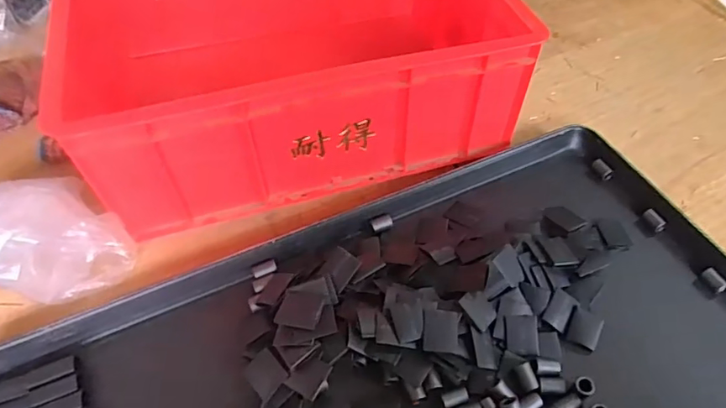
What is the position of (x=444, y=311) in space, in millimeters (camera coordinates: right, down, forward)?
(65, 84, 400)

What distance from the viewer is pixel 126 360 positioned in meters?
0.432

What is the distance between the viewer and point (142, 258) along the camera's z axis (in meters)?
0.485

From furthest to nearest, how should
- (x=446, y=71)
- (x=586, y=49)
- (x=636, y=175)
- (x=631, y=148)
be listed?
1. (x=586, y=49)
2. (x=631, y=148)
3. (x=636, y=175)
4. (x=446, y=71)

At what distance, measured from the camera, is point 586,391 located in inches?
14.60

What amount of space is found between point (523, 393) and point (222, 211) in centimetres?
30.4

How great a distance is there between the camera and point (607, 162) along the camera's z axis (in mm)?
513

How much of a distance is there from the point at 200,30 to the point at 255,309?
39.2 centimetres

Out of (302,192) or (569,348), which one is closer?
(569,348)

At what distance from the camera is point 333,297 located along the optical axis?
16.46 inches

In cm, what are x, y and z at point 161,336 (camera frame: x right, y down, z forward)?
(-16.4, 10.9, 44.3)

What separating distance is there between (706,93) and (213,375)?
0.630m

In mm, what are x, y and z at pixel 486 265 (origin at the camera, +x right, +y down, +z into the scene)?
(104, 51, 423)

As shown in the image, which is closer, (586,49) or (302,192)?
(302,192)

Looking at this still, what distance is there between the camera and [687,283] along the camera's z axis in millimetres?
447

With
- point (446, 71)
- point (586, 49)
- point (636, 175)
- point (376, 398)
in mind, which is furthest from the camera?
point (586, 49)

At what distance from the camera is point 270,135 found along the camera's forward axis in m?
0.441

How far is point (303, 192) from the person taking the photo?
0.504 m

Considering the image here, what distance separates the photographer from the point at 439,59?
0.423m

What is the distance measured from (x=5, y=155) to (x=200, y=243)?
259mm

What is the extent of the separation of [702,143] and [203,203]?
53.0 cm

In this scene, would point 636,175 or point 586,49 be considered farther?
point 586,49

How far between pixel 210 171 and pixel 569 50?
0.492 m
